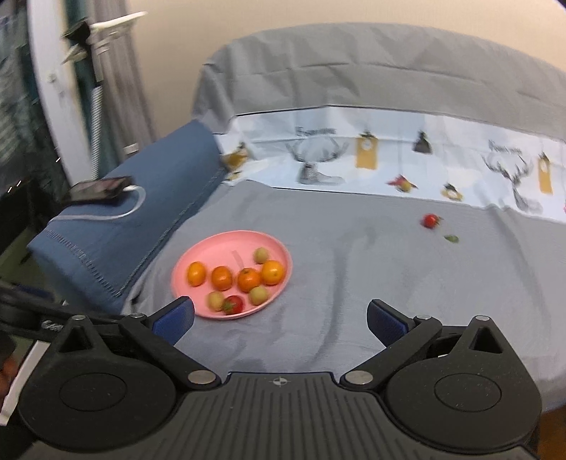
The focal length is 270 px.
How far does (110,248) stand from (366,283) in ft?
1.371

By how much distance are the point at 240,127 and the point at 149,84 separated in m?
0.625

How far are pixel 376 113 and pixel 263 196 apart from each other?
0.400 meters

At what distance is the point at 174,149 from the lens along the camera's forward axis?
0.604 m

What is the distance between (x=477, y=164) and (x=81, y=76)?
1.400 m

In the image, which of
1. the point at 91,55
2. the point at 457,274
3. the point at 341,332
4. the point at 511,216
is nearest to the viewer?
the point at 341,332

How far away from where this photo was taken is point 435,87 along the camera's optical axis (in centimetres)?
60.3

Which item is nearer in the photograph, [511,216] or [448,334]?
[448,334]

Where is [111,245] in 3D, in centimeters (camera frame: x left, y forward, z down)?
(28.0, 37.0, 2.3)

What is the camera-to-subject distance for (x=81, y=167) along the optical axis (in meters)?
0.944

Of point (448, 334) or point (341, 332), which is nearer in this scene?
point (448, 334)

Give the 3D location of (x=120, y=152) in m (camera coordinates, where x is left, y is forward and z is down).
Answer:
(0.631, 0.868, -0.304)

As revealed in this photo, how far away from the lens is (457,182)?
0.608 m

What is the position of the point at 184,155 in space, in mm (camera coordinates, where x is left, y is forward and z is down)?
(240, 605, -183)

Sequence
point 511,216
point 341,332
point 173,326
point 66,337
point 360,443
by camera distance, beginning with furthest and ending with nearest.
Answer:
point 511,216
point 341,332
point 173,326
point 66,337
point 360,443

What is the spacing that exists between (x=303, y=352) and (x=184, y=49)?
3.620ft

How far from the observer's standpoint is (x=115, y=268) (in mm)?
372

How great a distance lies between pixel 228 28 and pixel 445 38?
2.401ft

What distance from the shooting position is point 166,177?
527 mm

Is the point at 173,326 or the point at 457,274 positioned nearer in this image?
the point at 173,326

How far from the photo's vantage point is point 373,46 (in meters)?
0.599

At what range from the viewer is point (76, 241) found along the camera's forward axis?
1.068ft

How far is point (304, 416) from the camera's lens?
0.145 feet
